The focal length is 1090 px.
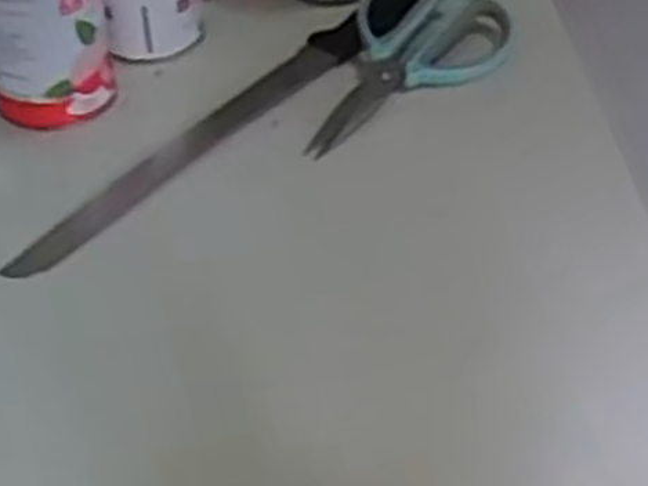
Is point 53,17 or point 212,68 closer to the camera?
point 53,17

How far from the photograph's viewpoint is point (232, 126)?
63.1 centimetres

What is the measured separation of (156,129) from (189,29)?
0.241ft

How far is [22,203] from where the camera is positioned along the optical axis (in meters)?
0.656

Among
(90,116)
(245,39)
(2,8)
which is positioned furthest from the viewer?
(245,39)

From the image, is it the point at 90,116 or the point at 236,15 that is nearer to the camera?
the point at 90,116

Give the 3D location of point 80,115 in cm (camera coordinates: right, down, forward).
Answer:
(-14.5, -7.6, 64.5)

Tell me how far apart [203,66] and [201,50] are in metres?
0.011

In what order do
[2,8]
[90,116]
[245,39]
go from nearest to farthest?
[2,8] < [90,116] < [245,39]

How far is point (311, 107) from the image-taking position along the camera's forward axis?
654mm

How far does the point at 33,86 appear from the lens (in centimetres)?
62.0

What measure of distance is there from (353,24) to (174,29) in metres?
0.120

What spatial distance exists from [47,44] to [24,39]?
13 mm

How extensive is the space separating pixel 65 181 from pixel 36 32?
0.327ft

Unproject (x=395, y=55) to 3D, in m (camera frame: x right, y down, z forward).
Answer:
(0.045, -0.117, 0.679)

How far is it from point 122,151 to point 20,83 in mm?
73

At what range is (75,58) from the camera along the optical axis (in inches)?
24.28

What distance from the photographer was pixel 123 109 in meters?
0.656

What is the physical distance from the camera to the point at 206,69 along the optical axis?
700mm

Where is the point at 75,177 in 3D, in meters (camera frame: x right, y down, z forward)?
(-0.151, -0.040, 0.658)

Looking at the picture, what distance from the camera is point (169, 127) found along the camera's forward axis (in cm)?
67.5

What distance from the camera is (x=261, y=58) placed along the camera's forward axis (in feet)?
2.342

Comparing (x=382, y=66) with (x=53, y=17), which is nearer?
(x=53, y=17)
